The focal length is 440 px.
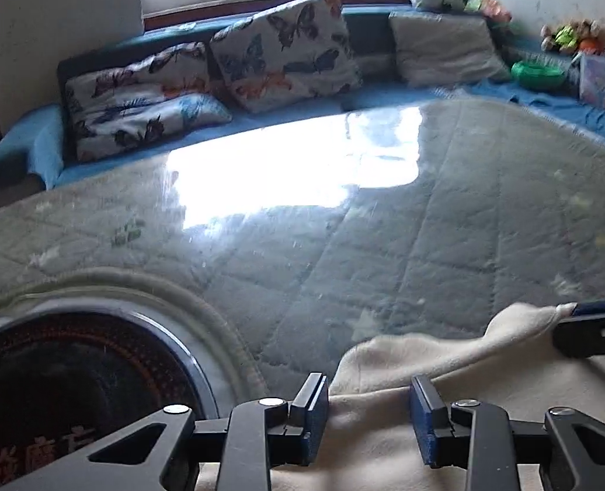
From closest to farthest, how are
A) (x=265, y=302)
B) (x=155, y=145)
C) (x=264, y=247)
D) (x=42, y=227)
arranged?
(x=265, y=302)
(x=264, y=247)
(x=42, y=227)
(x=155, y=145)

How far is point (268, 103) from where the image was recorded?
5.472ft

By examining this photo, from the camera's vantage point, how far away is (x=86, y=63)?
1524mm

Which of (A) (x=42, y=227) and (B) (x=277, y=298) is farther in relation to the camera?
(A) (x=42, y=227)

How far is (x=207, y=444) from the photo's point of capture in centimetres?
9.1

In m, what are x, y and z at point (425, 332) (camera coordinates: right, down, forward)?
(0.061, 0.043, 0.206)

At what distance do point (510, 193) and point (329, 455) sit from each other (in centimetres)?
26.7

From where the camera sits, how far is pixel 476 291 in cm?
22.7

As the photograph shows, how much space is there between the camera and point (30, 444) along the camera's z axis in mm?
167

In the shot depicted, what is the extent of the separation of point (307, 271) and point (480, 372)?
123 millimetres

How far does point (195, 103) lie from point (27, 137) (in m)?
0.638

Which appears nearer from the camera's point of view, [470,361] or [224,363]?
[470,361]

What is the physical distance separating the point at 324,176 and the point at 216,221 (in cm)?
10.1

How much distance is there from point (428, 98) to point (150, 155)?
1108 millimetres

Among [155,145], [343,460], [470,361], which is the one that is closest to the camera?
[343,460]

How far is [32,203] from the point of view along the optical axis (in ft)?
1.277

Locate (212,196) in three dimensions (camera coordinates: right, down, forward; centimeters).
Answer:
(-7.4, -4.1, 34.7)

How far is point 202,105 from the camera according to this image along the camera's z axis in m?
1.518

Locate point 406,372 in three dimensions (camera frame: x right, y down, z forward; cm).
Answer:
(4.1, 5.1, 16.4)

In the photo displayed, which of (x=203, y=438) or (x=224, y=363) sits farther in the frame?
(x=224, y=363)

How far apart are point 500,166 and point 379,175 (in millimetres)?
117

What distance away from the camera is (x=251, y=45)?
165.5cm

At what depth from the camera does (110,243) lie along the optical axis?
0.305 meters
